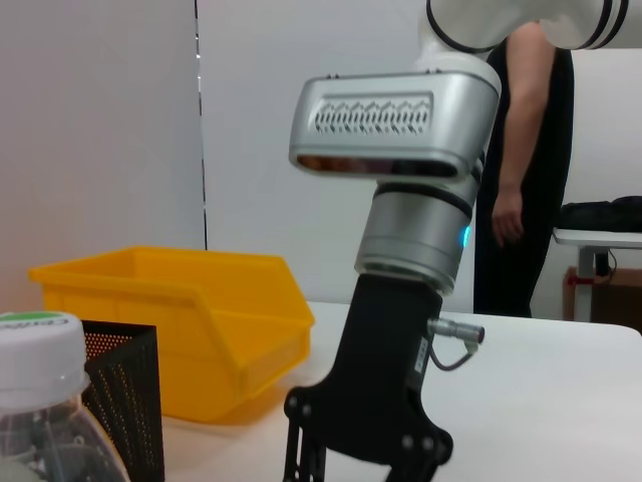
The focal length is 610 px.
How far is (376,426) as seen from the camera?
1.020 feet

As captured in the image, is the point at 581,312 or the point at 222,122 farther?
the point at 581,312

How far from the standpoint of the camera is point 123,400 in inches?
14.66

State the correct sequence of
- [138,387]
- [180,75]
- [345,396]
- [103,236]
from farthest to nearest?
[180,75], [103,236], [138,387], [345,396]

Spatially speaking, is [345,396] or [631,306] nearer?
[345,396]

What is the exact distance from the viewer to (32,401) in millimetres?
158

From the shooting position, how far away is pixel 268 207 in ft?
3.00

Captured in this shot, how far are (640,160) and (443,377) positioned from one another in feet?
6.90

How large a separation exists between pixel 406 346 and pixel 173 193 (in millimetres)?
595

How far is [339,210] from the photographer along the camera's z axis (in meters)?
0.89

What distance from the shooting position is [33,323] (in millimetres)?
169

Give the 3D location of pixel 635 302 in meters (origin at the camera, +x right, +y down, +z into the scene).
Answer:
(1.137, 0.209, 2.187)

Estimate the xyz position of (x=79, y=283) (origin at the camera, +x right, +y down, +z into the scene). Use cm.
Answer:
(-20.0, 3.4, 52.4)

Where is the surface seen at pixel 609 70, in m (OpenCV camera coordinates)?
(1.108, -0.650, 2.318)

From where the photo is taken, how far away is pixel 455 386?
58.8cm

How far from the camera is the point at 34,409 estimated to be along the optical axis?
0.16m

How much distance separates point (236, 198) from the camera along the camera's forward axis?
923 mm

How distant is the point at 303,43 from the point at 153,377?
59.5 cm

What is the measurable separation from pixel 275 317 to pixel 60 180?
0.888ft

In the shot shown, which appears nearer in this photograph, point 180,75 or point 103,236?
point 103,236

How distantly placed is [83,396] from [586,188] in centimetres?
240.2

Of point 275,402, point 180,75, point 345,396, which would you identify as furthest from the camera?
point 180,75

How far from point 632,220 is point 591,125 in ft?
1.90
